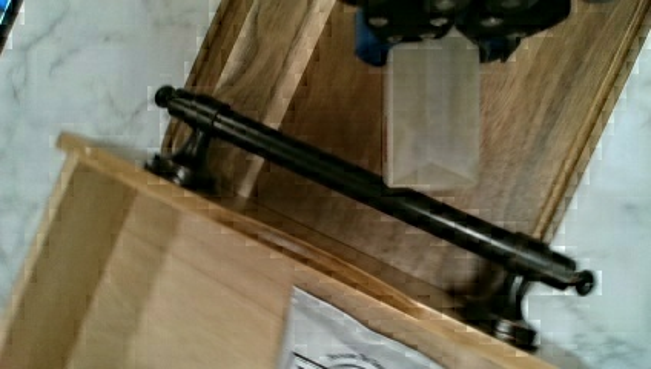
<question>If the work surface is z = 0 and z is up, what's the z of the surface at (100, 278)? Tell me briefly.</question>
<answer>It's 27 mm up.</answer>
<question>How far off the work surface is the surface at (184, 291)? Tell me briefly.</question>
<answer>It's 25 mm up.</answer>
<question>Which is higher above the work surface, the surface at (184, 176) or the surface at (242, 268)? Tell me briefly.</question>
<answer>The surface at (184, 176) is higher.</answer>
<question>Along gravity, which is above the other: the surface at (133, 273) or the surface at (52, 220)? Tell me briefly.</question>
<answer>The surface at (52, 220) is higher.</answer>
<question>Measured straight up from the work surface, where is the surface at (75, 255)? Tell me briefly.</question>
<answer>It's 69 mm up.</answer>
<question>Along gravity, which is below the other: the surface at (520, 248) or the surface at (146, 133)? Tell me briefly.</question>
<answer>It's the surface at (146, 133).</answer>
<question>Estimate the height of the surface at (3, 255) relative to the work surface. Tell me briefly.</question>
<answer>It's 0 mm up.</answer>
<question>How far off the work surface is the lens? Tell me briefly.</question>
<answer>The camera is at 383 mm.</answer>
